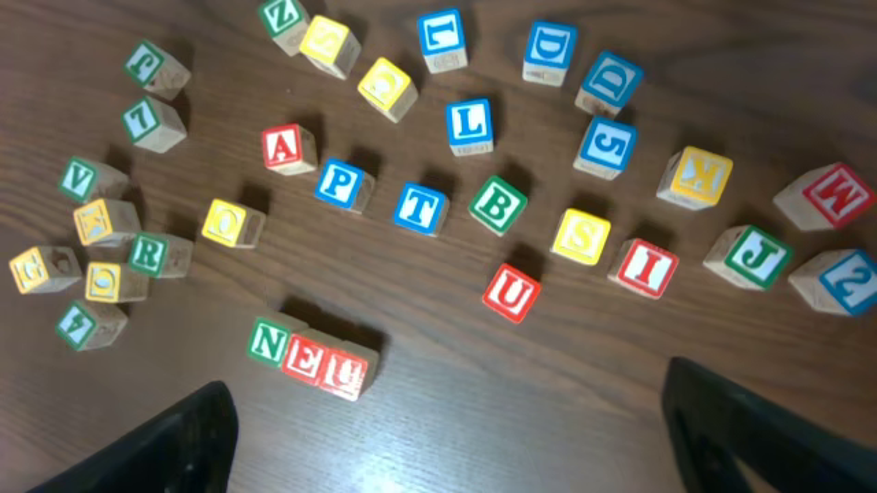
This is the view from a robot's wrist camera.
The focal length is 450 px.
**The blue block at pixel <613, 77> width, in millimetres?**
31 millimetres.

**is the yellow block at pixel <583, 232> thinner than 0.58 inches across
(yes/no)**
No.

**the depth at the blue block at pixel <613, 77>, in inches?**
11.5 inches.

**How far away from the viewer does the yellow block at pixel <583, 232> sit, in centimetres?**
29.1 centimetres.

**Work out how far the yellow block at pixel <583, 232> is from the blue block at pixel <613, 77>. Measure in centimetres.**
10.4 centimetres.

